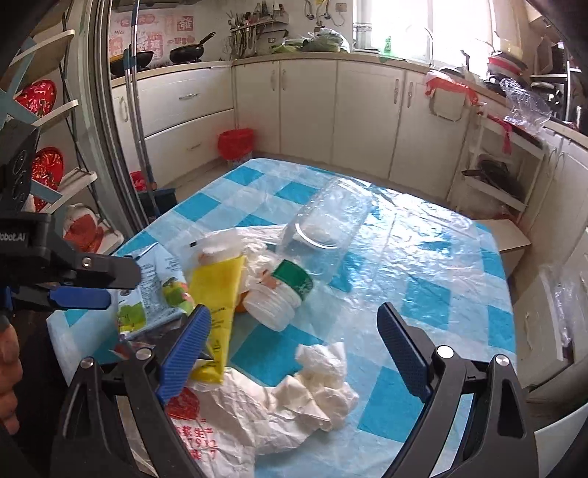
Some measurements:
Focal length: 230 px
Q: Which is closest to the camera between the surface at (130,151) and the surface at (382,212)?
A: Closer: the surface at (382,212)
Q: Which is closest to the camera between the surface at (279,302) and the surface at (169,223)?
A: The surface at (279,302).
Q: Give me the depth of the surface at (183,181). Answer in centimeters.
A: Roughly 125.8 centimetres.
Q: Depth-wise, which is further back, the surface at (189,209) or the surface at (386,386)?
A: The surface at (189,209).
